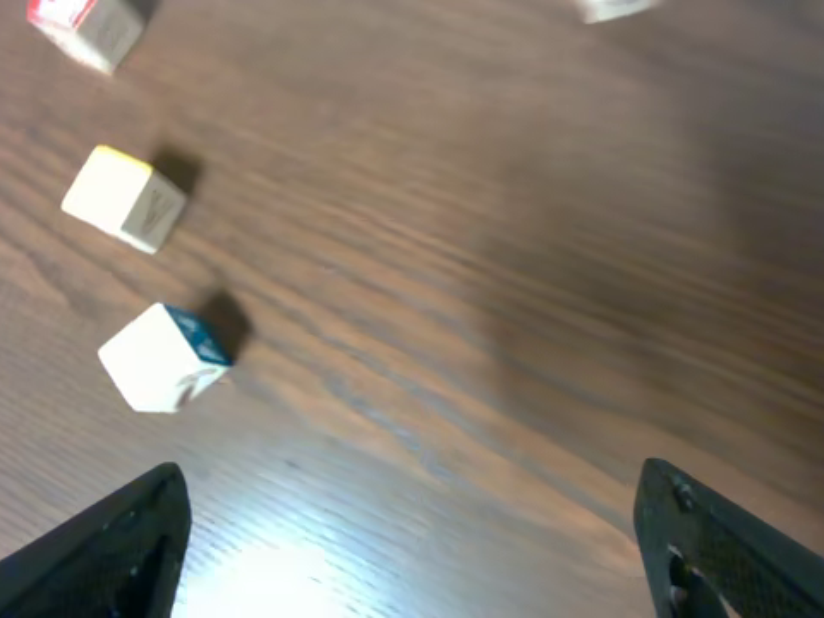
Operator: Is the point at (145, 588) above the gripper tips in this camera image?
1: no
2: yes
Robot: 1
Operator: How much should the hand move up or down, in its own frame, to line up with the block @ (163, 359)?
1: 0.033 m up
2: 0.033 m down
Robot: 2
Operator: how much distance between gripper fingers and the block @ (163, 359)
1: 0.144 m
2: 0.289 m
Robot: 1
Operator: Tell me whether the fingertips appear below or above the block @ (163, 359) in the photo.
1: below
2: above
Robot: 1
